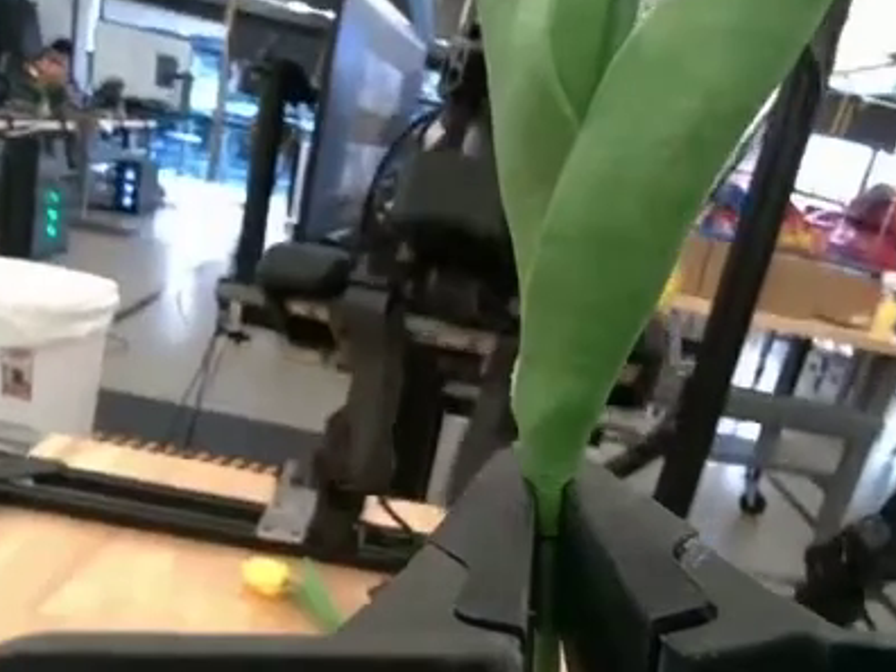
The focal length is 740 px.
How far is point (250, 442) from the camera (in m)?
3.01
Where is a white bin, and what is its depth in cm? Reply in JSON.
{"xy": [35, 311], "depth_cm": 235.0}
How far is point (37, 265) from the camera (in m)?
2.53
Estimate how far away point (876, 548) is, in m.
0.83
